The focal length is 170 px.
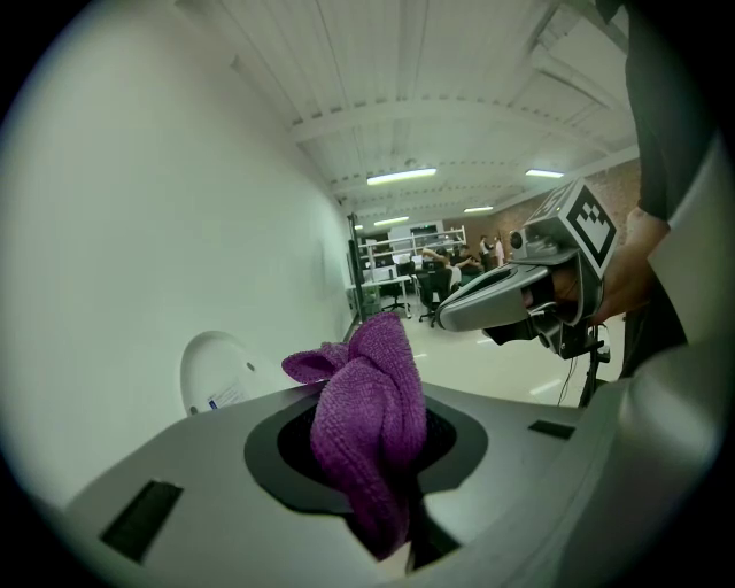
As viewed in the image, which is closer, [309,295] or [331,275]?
[309,295]

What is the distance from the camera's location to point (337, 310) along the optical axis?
7.618ft

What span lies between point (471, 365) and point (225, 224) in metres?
2.17

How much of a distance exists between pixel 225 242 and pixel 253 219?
310mm

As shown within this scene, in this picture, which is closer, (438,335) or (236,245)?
(236,245)

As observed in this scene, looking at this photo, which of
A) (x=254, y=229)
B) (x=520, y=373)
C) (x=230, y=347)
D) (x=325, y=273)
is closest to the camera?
(x=230, y=347)

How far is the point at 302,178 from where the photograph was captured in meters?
1.79

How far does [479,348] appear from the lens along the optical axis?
1724mm

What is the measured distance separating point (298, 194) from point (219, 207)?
3.886 ft

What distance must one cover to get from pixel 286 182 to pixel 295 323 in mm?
1299

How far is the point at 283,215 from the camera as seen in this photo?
127.3 cm

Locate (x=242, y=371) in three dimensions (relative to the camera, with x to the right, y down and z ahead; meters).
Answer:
(-0.421, 0.264, 0.475)

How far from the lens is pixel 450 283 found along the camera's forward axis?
2288 millimetres

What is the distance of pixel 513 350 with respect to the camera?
58.69 inches

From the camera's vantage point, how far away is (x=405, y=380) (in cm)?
6.9

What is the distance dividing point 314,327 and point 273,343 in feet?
1.98

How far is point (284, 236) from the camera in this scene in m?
1.26

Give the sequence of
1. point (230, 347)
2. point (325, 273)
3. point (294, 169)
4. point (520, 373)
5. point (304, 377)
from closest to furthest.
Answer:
point (304, 377) → point (230, 347) → point (520, 373) → point (294, 169) → point (325, 273)

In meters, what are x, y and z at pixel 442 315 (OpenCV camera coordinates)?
(0.072, 0.022, 0.161)

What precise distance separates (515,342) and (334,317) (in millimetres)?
2205

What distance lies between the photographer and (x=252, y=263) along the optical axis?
84.5 cm

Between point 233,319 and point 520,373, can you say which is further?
point 520,373

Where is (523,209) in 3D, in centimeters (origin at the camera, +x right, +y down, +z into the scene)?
(397.6, -215.3, 334.4)
